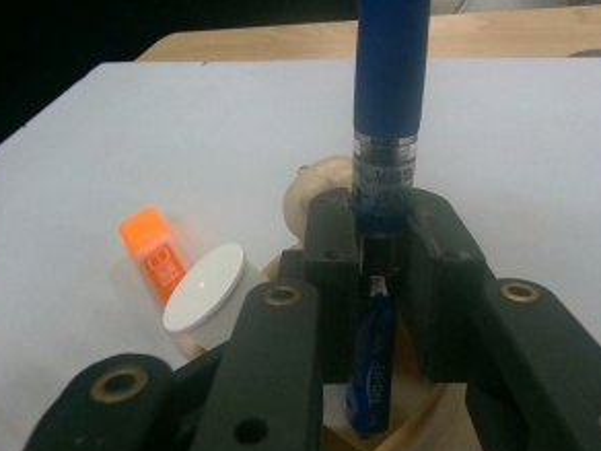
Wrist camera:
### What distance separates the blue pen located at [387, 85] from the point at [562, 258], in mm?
Looks like 154mm.

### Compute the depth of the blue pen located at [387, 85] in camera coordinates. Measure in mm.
About 70mm.

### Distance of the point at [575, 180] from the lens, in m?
Around 0.205m.

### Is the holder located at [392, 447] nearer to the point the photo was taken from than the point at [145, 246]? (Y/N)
Y

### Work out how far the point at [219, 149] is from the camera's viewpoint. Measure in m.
Close to 0.349m.

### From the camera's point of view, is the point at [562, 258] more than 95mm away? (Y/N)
Y

